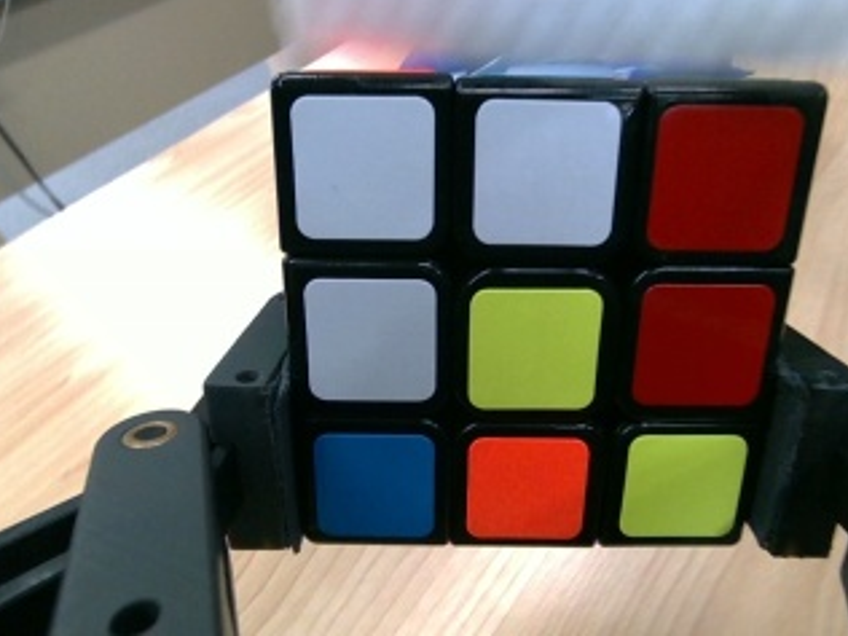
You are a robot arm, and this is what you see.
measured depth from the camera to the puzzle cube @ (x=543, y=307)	75 millimeters
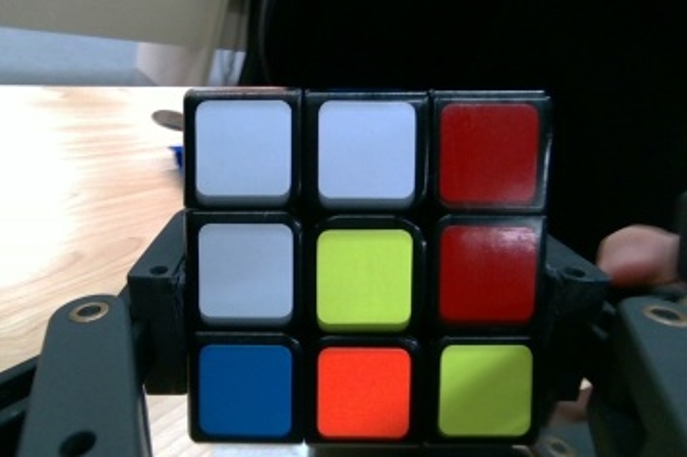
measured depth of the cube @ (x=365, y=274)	72 millimeters
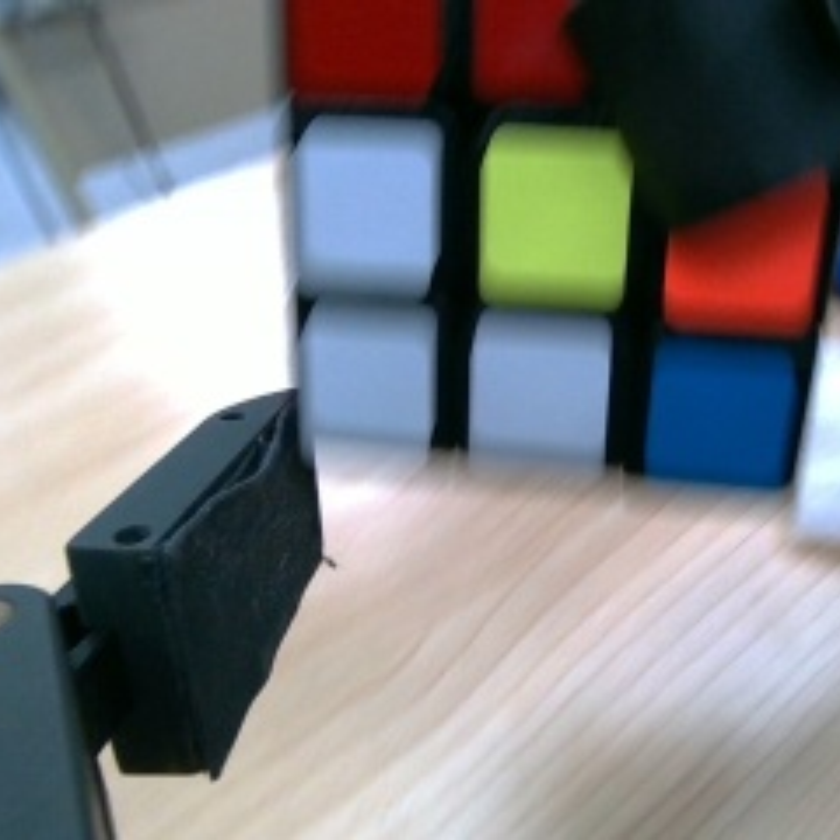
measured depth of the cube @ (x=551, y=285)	87 millimeters
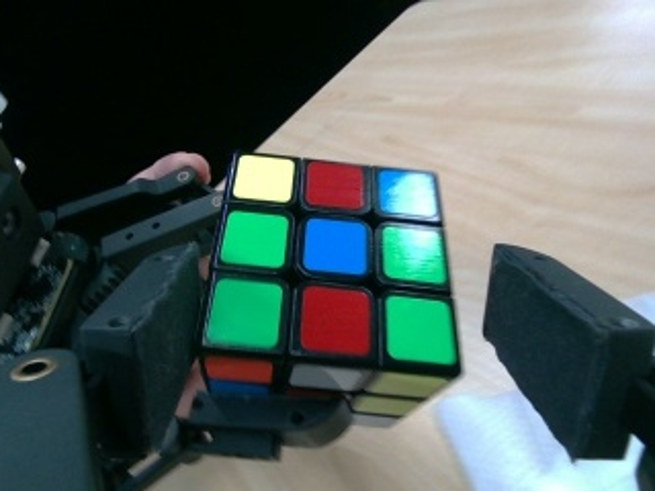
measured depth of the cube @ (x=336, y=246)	108 millimeters
